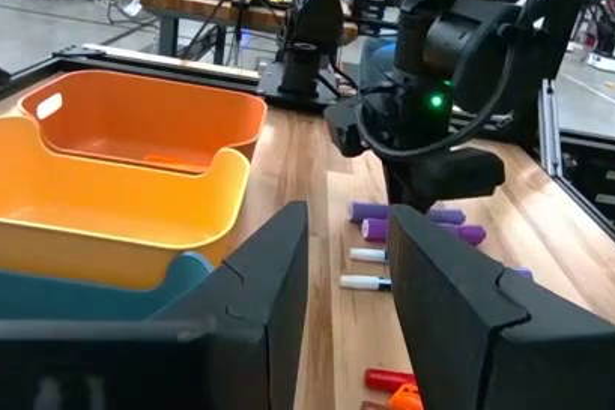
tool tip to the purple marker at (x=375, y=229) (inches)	14.3
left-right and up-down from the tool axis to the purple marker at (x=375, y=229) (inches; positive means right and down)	1.8, 7.1
